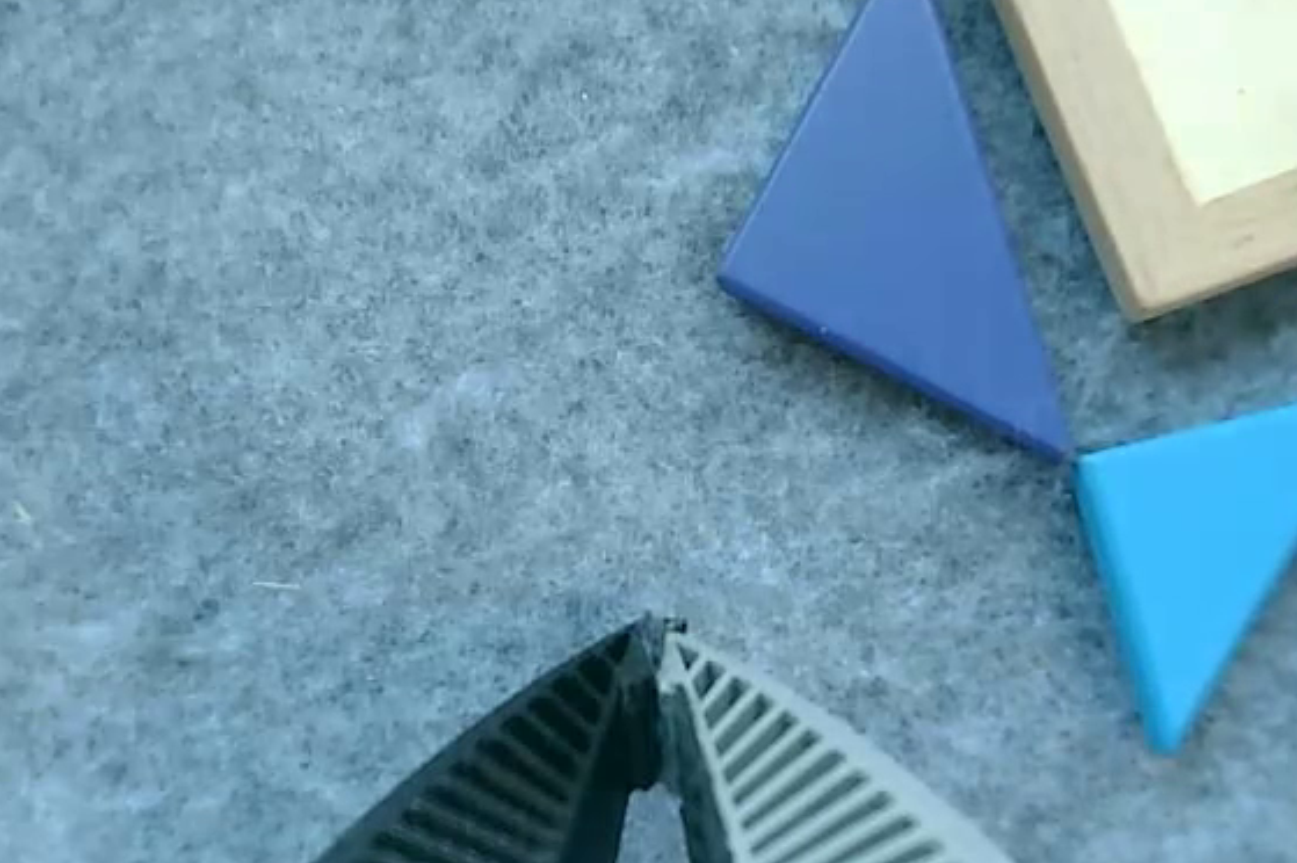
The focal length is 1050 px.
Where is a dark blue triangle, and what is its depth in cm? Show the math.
Pixel: (868, 244)
Edge pixels: (720, 281), (992, 194)
Apparent size = √((992 − 720)² + (281 − 194)²) = 286 px
True size ≈ 3.3 cm
Depth = focal length × true size / apparent size = 1050 × 3.3 / 286 = 12.1 cm
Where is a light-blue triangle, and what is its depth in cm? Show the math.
Pixel: (1198, 516)
Edge pixels: (1087, 457), (1282, 574)
Apparent size = √((1282 − 1087)² + (574 − 457)²) = 227 px
True size ≈ 2.3 cm
Depth = focal length × true size / apparent size = 1050 × 2.3 / 227 = 10.6 cm
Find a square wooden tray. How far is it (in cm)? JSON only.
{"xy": [1244, 93], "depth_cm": 12.1}
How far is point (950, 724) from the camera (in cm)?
12.6
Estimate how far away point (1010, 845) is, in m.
0.124
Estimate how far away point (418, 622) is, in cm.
13.9
